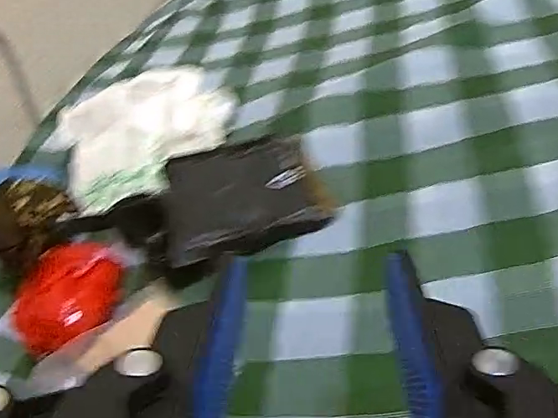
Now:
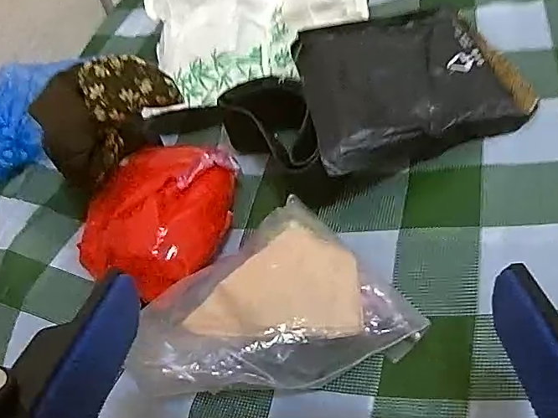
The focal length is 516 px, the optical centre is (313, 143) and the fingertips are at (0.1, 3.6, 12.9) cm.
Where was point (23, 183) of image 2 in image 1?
out of view
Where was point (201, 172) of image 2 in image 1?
[95, 263]
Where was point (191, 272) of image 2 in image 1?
[85, 331]
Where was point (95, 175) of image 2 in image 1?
[24, 263]
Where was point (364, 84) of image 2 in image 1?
[209, 198]
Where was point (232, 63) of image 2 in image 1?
[123, 179]
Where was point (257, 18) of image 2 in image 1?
[142, 144]
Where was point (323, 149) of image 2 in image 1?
[175, 247]
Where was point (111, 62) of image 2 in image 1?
[31, 182]
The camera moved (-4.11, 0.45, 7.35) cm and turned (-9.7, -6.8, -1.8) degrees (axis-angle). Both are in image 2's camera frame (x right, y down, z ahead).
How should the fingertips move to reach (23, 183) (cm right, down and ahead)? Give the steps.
Match in image 1: out of view, so can't triangulate
Depth by eye ≈ 24.2 cm
Right of the camera ≈ -15.4 cm
Down from the camera ≈ 2.1 cm
Offset = (right, down, depth) - fingertips = (-15.4, 2.1, 24.2) - (0.1, 3.6, 12.9) = (-15.5, -1.5, 11.3) cm
Between the fingers? no
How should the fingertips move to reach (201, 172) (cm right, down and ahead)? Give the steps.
Match in image 1: (95, 263)
Lens distortion: too large to triangulate
Depth by eye ≈ 19.0 cm
Right of the camera = (x - centre x) · depth / focal length = (201 - 313) · 19.0 / 516 = -4.1 cm
Down from the camera = (y - centre y) · depth / focal length = (172 - 143) · 19.0 / 516 = 1.1 cm
Offset = (right, down, depth) - fingertips = (-4.1, 1.1, 19.0) - (0.1, 3.6, 12.9) = (-4.2, -2.5, 6.1) cm
Between the fingers? no
